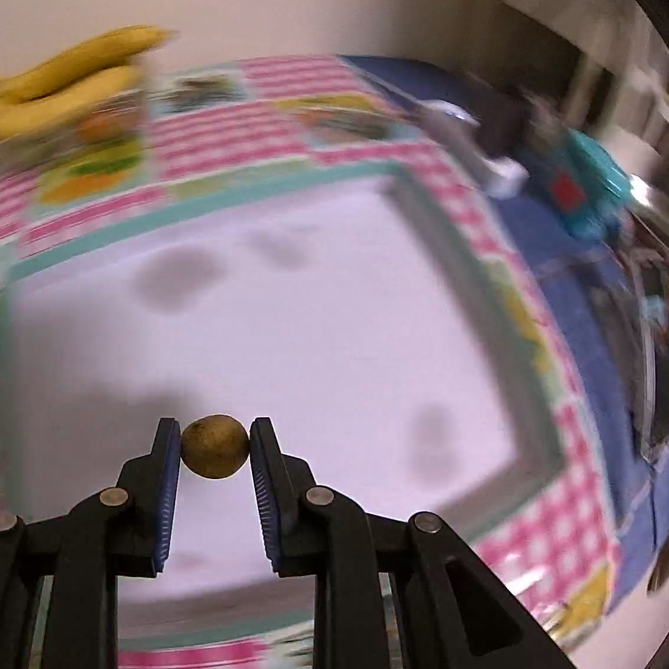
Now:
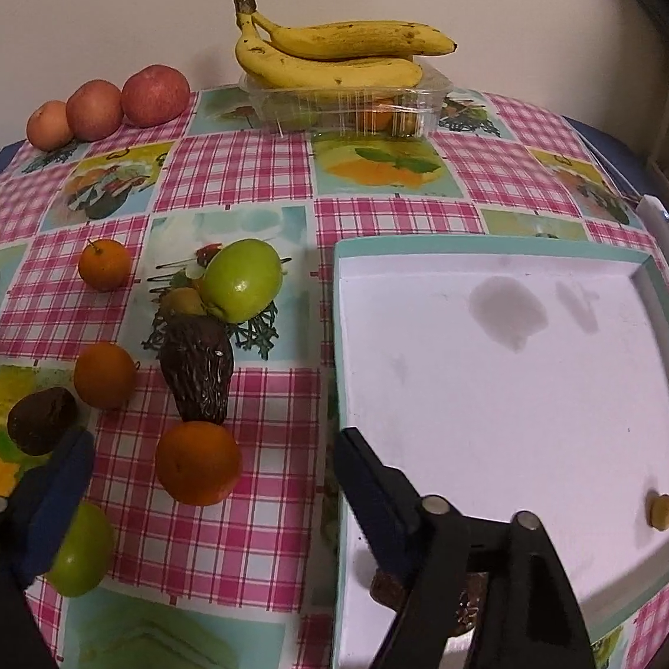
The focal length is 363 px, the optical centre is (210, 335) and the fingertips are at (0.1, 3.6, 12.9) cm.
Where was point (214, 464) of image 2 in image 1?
out of view
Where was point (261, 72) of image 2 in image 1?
out of view
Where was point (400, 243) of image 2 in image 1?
[66, 251]
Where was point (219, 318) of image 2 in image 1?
out of view
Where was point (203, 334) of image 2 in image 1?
out of view
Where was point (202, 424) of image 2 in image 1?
out of view
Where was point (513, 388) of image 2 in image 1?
[168, 351]
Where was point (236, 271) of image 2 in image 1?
out of view
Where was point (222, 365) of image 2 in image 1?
out of view
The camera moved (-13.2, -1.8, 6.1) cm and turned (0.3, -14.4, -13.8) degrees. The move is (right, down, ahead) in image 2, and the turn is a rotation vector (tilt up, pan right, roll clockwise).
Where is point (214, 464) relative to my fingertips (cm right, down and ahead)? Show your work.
Same point in image 1: out of view, so can't triangulate
Estimated depth ~ 14.1 cm
Right of the camera ~ 0.2 cm
Down from the camera ~ 5.2 cm
Offset = (right, down, depth) - fingertips = (0.2, 5.2, 14.1) - (0.1, 3.6, 12.9) = (0.1, 1.6, 1.2) cm
Would the fingertips close on that exact spot? no
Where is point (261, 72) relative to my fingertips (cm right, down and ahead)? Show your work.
Same point in image 1: out of view, so can't triangulate
Estimated depth ~ 23.2 cm
Right of the camera ~ 4.1 cm
Down from the camera ~ -21.1 cm
Offset = (right, down, depth) - fingertips = (4.1, -21.1, 23.2) - (0.1, 3.6, 12.9) = (4.0, -24.7, 10.3) cm
Would the fingertips close on that exact spot? no
